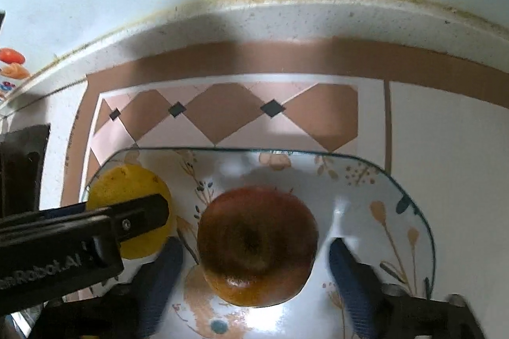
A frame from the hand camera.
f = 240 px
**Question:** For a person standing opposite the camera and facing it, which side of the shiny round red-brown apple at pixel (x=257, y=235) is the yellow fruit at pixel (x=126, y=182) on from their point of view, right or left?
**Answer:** right

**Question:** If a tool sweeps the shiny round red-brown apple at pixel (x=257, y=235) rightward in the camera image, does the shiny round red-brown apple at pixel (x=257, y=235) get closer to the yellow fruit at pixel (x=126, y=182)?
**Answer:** no

